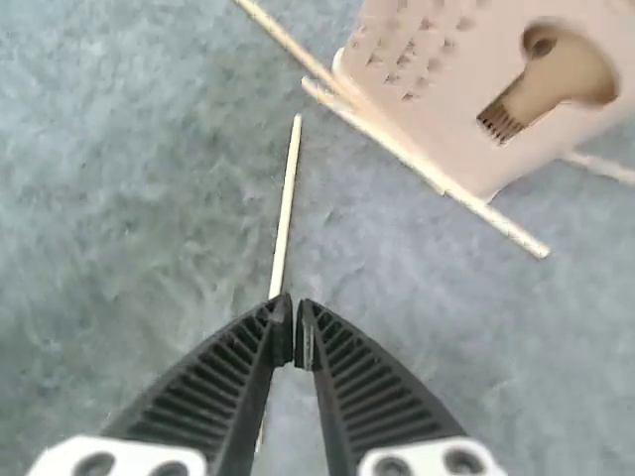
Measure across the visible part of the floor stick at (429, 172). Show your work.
Actual span ≈ 20.0 cm
Edge pixels: (302, 83), (547, 255)
Span in pixels = √((547 − 302)² + (255 − 83)²) = 299 px
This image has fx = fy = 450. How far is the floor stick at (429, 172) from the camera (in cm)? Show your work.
Depth = focal length × actual span ÷ span in pixels = 450 × 20.0 ÷ 299 = 30.1 cm
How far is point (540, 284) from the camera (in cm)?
29.5
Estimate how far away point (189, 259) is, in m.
0.241
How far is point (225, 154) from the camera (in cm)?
26.4
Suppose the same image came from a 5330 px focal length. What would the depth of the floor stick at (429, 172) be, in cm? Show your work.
Depth = focal length × actual span ÷ span in pixels = 5330 × 20.0 ÷ 299 = 356.5 cm
